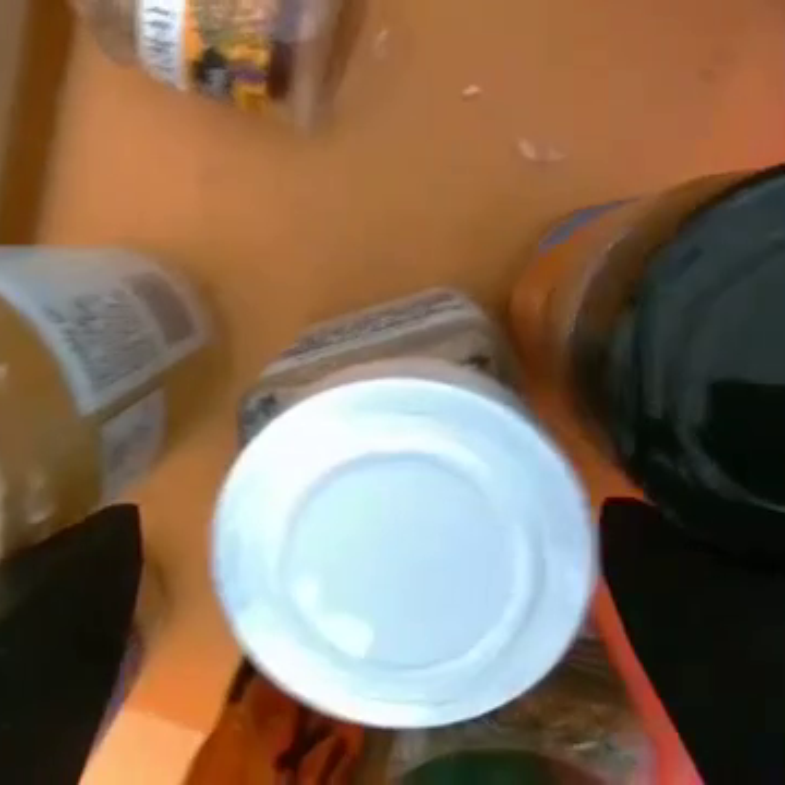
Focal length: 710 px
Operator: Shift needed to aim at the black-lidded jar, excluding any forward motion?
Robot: 3.6 centimeters to the right and 4.0 centimeters up to line up with the black-lidded jar.
